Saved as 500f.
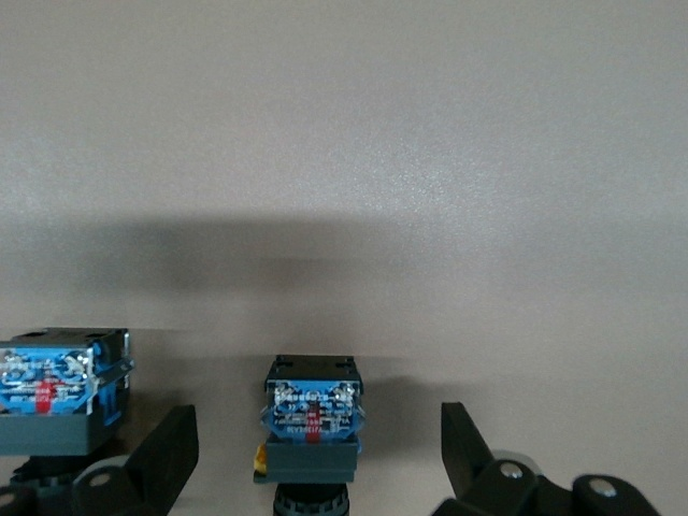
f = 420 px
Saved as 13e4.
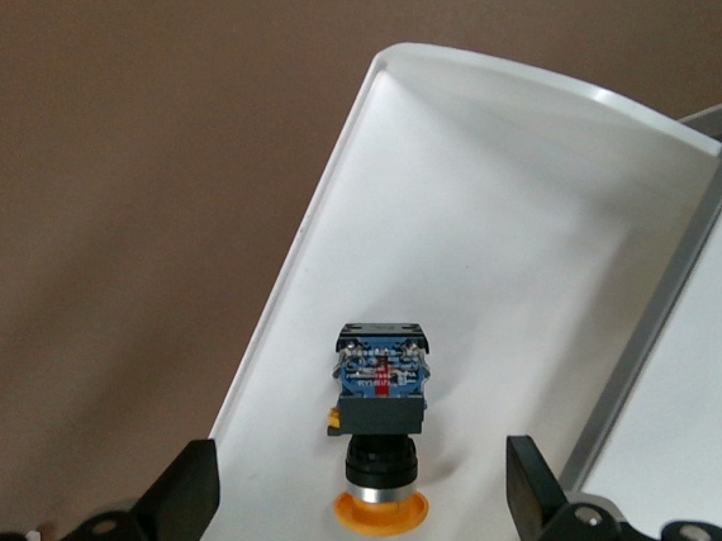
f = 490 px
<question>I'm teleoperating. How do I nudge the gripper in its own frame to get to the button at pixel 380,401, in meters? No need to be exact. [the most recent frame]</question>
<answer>0.01 m to the right, 0.00 m up, 0.03 m forward</answer>
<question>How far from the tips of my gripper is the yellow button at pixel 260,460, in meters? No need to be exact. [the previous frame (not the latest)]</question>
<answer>0.03 m</answer>
